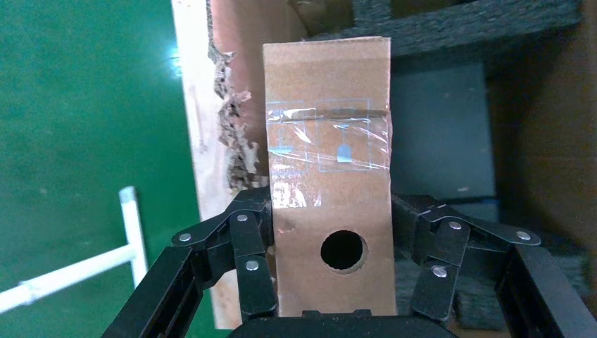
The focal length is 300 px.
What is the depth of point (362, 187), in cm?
13.3
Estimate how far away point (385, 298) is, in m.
0.13
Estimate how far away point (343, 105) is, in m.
0.13
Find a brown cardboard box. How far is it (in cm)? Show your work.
Position in the image: (326, 75)
Edges: (270, 178), (388, 175)
Size in the image = sqrt((388 - 270)^2 + (178 - 175)^2) = 118 px
Physical size ≈ 5.2 cm
Depth = focal length * physical size / size in the image = 300 * 5.2 / 118 = 13.2 cm
